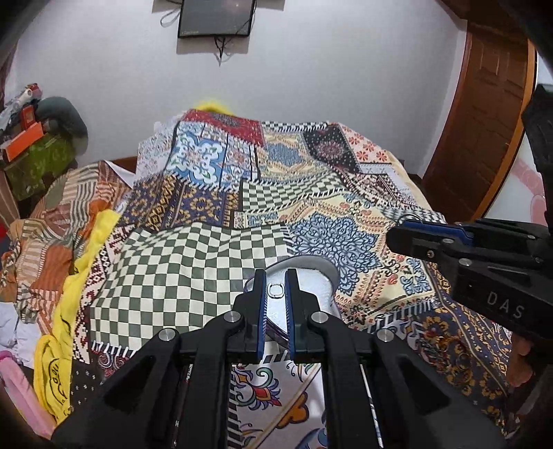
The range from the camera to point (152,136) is 41.2 centimeters.
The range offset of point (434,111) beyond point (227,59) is 46.9 centimeters.
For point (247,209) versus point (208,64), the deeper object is point (208,64).
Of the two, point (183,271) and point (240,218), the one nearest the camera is point (183,271).
